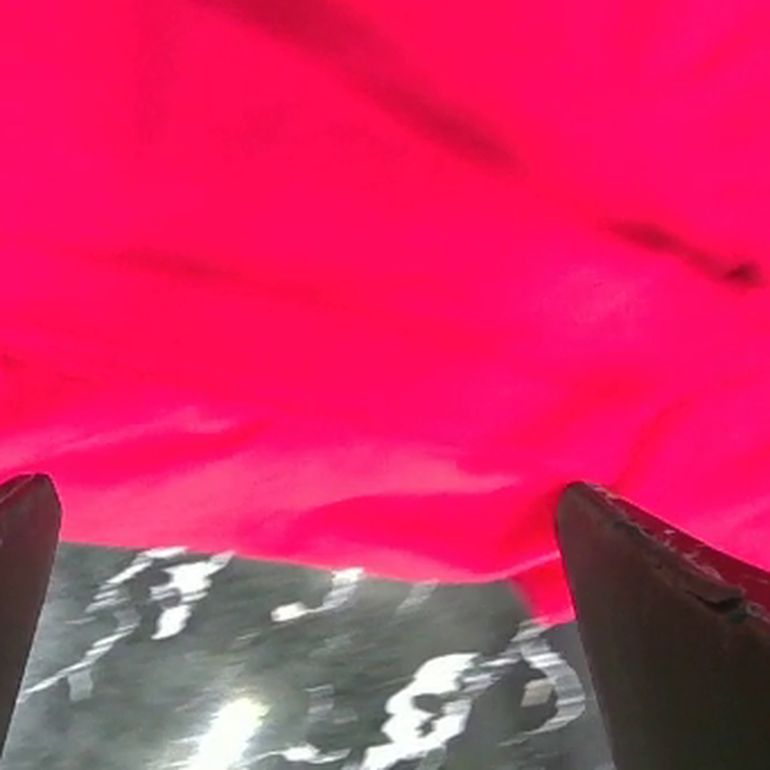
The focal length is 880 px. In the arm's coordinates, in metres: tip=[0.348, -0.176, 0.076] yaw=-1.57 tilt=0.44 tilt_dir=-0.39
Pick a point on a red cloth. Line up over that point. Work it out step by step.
Red cloth: at (330, 202)
Spot straight below the gripper: (264, 365)
Gap right in the picture ≈ 0.015 m
Gap up in the picture ≈ 0.037 m
Picture right, in the arm's axes = (cos(yaw), sin(yaw)) = (cos(-1.57), sin(-1.57)) = (0.001, -1.000)
Picture up, in the arm's axes = (-sin(yaw), cos(yaw)) = (1.000, 0.001)
Move = gap right × picture right + gap up × picture up = 0.015 × (0.001, -1.000) + 0.037 × (1.000, 0.001) = (0.037, -0.015) m
New position = tip + move = (0.348, -0.176) + (0.037, -0.015) = (0.385, -0.191) m
Distance to move = √(0.037² + (-0.015)²) = 0.040 m
Already lined up (within 0.02 m)? 0.040 ≥ 0.02, so no
